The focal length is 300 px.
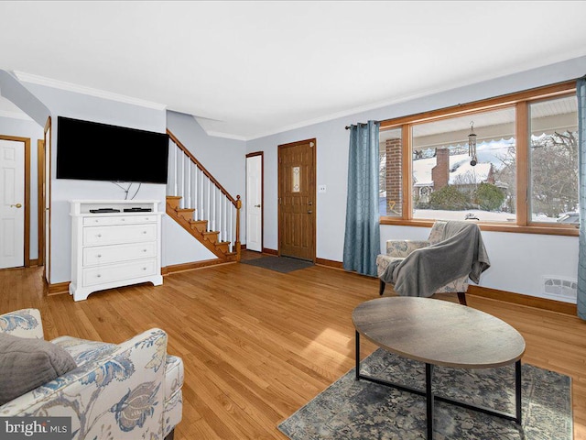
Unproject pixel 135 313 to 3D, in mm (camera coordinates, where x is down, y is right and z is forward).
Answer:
(935, -1590, 2998)

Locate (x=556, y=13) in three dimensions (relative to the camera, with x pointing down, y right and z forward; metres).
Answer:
(-1.54, 1.97, 2.23)

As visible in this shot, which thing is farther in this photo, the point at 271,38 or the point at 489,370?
the point at 271,38

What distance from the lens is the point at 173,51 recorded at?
2.79 m

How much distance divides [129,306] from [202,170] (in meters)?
2.53

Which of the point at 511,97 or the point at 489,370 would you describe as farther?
the point at 511,97

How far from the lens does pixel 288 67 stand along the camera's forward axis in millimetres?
3127

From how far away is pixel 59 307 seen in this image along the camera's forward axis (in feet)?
10.3

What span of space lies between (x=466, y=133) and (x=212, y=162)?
455 centimetres

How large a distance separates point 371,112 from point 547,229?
260 cm

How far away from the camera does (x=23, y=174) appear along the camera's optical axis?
191 inches

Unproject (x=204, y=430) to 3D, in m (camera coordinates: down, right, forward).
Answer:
(1.03, -0.44, 1.47)

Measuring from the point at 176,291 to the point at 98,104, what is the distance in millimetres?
2574

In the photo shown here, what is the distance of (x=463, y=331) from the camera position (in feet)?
5.13

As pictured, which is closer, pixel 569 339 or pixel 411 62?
pixel 569 339

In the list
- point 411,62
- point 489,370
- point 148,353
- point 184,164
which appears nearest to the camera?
point 148,353

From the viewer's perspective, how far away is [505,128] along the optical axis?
3377mm

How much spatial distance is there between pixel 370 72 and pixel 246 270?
10.7 ft

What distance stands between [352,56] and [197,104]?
2483 millimetres

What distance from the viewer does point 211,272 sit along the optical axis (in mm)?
4672

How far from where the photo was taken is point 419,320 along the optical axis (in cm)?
169

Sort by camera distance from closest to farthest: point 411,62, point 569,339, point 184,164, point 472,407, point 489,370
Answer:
point 472,407 < point 489,370 < point 569,339 < point 411,62 < point 184,164

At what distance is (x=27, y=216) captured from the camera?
192 inches
